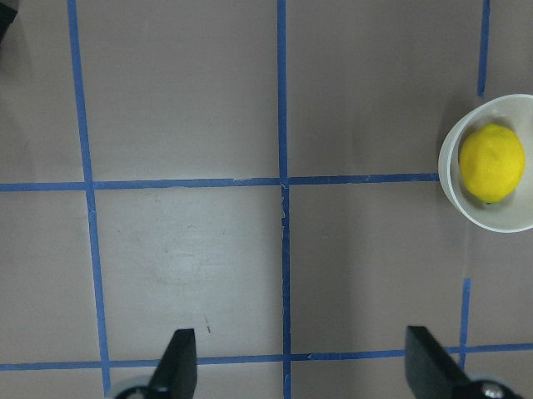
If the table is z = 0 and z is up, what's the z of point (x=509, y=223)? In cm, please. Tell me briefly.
It's 4.6 centimetres up.
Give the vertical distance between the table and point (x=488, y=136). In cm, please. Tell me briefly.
Its height is 5.0 centimetres.
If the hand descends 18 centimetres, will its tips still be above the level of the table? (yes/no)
Yes
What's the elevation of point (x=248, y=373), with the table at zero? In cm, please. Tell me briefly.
Its height is 0.0 centimetres.
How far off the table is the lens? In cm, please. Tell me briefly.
The camera is at 47.9 centimetres.
